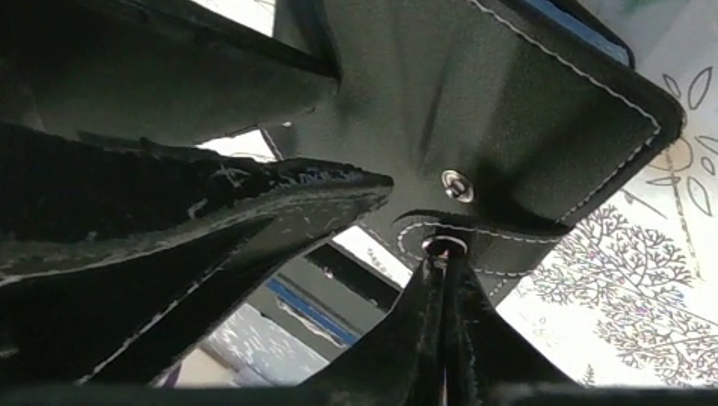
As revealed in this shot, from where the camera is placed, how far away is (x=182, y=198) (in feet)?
0.314

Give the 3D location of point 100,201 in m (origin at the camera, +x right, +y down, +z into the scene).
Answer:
(-0.030, 0.000, 0.083)

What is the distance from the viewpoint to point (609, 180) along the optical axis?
11.5 cm

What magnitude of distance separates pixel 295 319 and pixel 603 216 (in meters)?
0.238

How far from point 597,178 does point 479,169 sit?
2.6 cm

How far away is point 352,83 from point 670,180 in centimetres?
7.1

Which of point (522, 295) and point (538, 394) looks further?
point (522, 295)

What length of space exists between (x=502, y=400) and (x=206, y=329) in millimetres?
111

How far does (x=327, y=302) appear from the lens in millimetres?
327

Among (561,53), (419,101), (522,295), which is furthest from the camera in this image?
(522,295)

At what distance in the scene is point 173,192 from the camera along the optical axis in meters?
0.095

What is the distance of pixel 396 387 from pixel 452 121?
0.064 m

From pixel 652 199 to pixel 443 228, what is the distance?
4.6cm

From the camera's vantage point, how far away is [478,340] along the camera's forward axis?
0.094 metres

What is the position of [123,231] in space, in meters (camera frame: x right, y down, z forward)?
(-0.028, 0.003, 0.083)

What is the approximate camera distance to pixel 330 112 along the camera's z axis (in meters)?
0.160

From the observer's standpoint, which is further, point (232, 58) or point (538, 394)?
point (232, 58)

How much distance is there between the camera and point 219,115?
147mm

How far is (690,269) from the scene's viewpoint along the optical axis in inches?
5.64

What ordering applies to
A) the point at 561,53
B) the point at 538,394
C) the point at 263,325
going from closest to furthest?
the point at 538,394
the point at 561,53
the point at 263,325

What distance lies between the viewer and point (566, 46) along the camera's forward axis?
0.341 feet

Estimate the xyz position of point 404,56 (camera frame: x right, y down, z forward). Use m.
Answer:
(0.009, -0.028, 0.125)

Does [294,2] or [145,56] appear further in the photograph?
[294,2]
